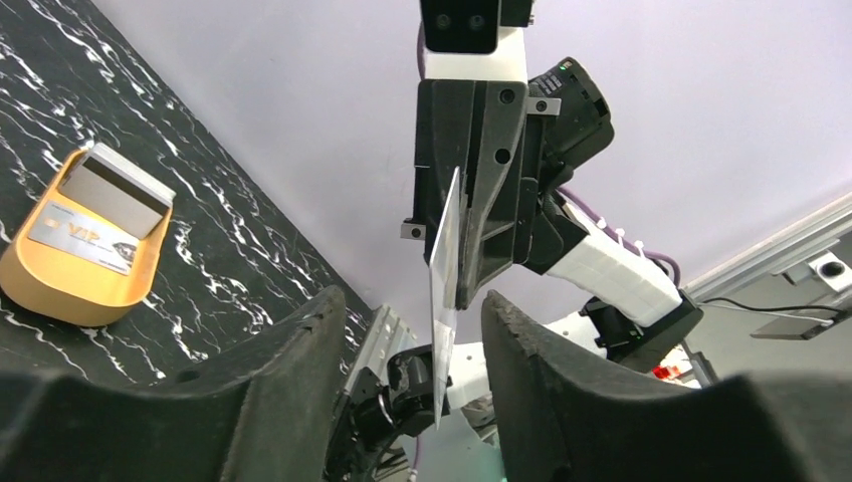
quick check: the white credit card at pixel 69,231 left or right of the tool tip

left

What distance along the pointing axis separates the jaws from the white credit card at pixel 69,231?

18.7 centimeters

